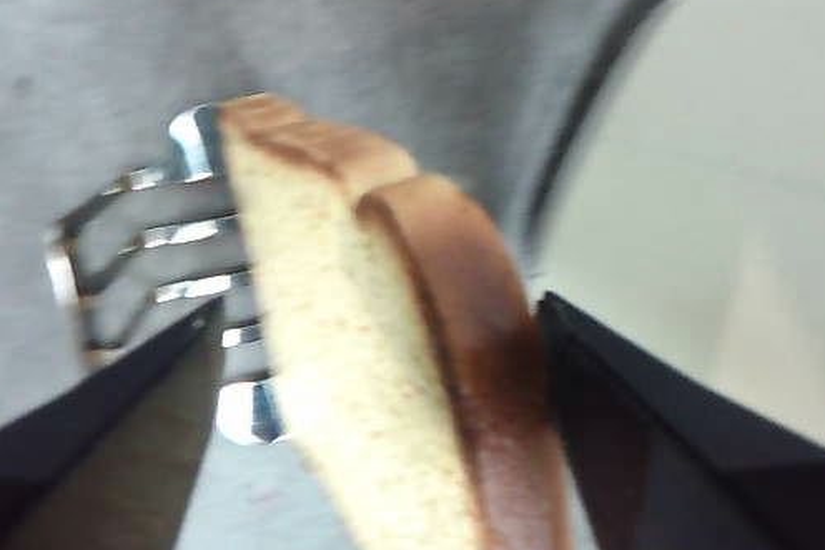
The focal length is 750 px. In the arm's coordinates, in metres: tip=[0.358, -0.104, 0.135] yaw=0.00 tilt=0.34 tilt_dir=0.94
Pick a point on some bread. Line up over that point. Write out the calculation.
Bread: at (401, 333)
Going straight down, the gripper lands at: (382, 319)
Gap right in the image ≈ 0.000 m
Gap up in the image ≈ 0.003 m
Image right, in the arm's axes = (cos(yaw), sin(yaw)) = (cos(0.00), sin(0.00)) = (1.000, 0.000)
Image up, in the arm's axes = (-sin(yaw), cos(yaw)) = (0.000, 1.000)
Move = gap right * image right + gap up * image up = 0.000 * (1.000, 0.000) + 0.003 * (0.000, 1.000) = (0.000, 0.003) m
Target = tip + move = (0.358, -0.104) + (0.000, 0.003) = (0.358, -0.101) m
Length of the move = sqrt(0.000^2 + 0.003^2) = 0.003 m
Already lined up (within 0.02 m)? 0.003 < 0.02, so yes
